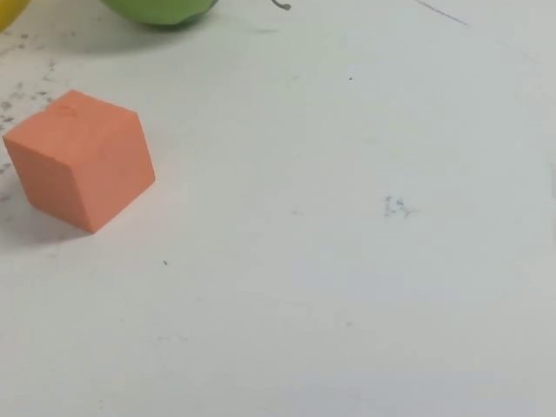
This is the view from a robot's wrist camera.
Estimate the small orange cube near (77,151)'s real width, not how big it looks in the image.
About 0.055 meters
